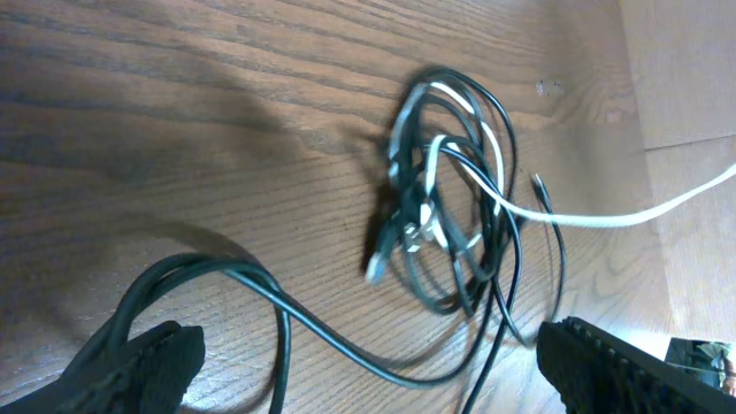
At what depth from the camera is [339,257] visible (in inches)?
7.27

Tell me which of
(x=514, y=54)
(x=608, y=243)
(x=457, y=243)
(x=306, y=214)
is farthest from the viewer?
(x=608, y=243)

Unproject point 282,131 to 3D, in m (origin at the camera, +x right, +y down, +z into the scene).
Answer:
(-0.040, -0.034, 0.169)

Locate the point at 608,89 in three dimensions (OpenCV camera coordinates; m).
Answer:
(0.387, -0.193, 0.604)

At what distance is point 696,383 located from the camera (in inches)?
2.41

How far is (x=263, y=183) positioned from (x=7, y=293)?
0.087 meters

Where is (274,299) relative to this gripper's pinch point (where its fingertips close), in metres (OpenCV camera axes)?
(-0.039, 0.004, 0.058)

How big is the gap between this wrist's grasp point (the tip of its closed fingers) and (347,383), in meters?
0.099

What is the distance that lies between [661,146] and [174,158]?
91.0 cm

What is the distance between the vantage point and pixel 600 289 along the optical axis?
18.34 inches

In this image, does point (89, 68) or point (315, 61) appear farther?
point (315, 61)

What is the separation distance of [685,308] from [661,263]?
0.105 m

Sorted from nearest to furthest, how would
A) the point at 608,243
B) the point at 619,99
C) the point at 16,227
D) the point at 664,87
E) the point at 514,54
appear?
the point at 16,227 → the point at 514,54 → the point at 608,243 → the point at 619,99 → the point at 664,87

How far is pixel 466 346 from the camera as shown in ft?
0.823

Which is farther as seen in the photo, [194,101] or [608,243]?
[608,243]

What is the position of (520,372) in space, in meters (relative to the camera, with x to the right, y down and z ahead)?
(0.120, 0.133, 0.299)

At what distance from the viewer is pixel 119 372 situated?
0.068 meters

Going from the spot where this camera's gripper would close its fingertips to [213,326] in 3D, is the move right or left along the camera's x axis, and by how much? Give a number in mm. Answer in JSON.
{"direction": "left", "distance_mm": 58}

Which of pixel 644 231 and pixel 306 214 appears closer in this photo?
pixel 306 214

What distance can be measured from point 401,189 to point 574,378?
134 millimetres

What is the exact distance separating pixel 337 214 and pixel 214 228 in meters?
0.061

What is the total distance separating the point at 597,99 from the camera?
54.7 centimetres

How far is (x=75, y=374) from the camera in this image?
2.54 inches

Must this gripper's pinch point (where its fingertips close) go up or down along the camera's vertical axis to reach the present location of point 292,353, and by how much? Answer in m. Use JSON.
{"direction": "down", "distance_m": 0.029}

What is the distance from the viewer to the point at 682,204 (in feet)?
2.443

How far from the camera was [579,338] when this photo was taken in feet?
0.279

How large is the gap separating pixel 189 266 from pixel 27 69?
0.250 ft
